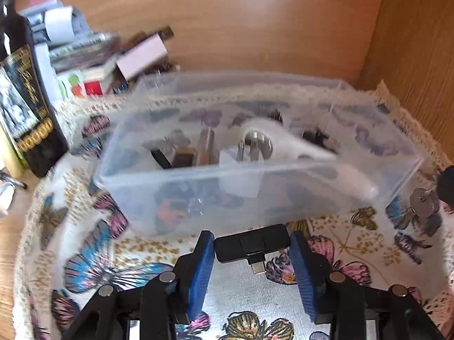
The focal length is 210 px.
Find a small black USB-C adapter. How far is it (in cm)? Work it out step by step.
Pixel: (249, 245)
Opposite edges: (249, 230), (257, 268)
Span in pixels = √((257 − 249)² + (268 − 230)²) = 39 px
True span ≈ 2.2 cm
Depth = focal length × true span / span in pixels = 210 × 2.2 / 39 = 11.8 cm
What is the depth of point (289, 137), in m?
0.20
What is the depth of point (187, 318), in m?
0.06
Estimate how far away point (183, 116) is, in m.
0.27
